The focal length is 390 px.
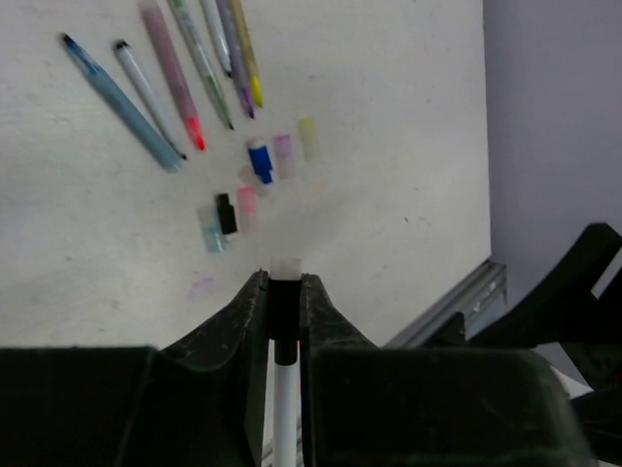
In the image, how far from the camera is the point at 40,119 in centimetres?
23.3

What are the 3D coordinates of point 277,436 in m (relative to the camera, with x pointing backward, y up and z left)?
(-0.152, -0.079, 0.013)

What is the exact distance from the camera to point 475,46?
62.5 centimetres

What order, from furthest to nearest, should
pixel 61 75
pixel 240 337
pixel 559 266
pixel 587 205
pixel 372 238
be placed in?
pixel 587 205 > pixel 372 238 > pixel 559 266 > pixel 61 75 > pixel 240 337

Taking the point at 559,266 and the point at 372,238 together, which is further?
the point at 372,238

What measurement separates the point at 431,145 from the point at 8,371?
0.579 meters

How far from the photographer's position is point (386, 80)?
1.545ft

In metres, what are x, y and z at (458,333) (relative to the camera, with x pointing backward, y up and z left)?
(-0.668, -0.169, -0.249)

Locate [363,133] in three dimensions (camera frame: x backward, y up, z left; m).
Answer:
(-0.450, 0.113, -0.059)

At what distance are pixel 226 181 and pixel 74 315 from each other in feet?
0.493

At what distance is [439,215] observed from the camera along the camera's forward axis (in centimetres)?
59.8

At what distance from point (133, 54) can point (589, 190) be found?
69.9cm

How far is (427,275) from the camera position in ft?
1.933

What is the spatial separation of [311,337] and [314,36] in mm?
367

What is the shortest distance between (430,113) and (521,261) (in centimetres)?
39.7

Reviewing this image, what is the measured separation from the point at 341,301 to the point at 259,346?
35.6 cm

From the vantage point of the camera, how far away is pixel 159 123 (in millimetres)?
283

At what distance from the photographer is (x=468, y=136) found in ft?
2.100

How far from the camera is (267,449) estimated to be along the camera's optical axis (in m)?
0.396

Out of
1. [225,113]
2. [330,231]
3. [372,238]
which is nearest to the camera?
[225,113]

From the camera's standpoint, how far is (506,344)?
0.897 ft

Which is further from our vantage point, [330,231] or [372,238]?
[372,238]

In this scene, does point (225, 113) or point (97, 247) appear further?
point (225, 113)
